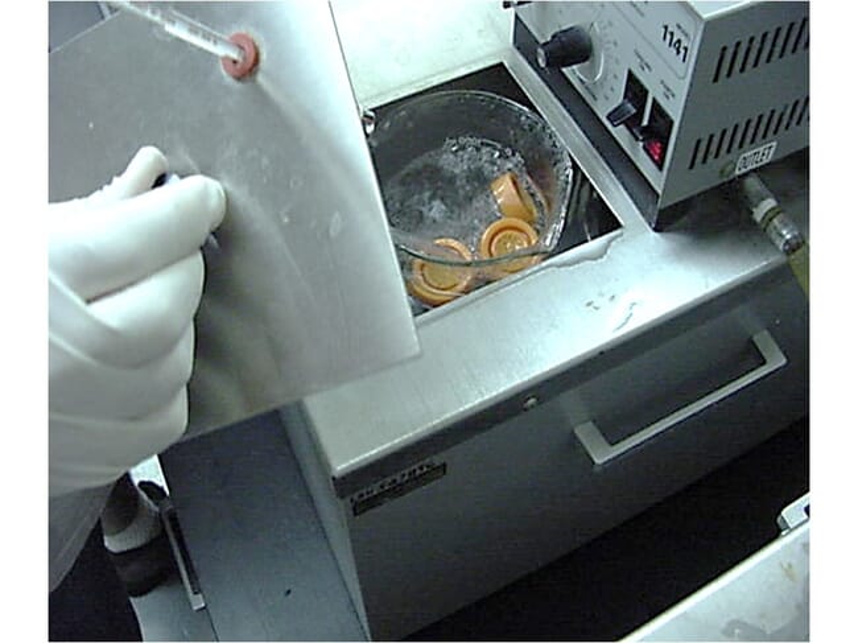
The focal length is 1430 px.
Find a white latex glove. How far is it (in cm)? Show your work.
Position in the image: (124, 318)
Edge pixels: (93, 485), (156, 149)
Span in pixels = √((156 - 93)² + (485 - 149)²) = 342 px
Physical span ≈ 14.2 cm
Depth = focal length · physical span / span in pixels = 1430 · 14.2 / 342 = 59.4 cm
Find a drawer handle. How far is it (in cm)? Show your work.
Position in the image: (684, 412)
Edge pixels: (589, 454), (782, 354)
Span in pixels = √((782 - 589)² + (454 - 354)²) = 217 px
Physical span ≈ 12.1 cm
Depth = focal length · physical span / span in pixels = 1430 · 12.1 / 217 = 79.7 cm
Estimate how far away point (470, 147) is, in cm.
80.6
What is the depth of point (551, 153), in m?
0.77
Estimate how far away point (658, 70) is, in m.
0.66
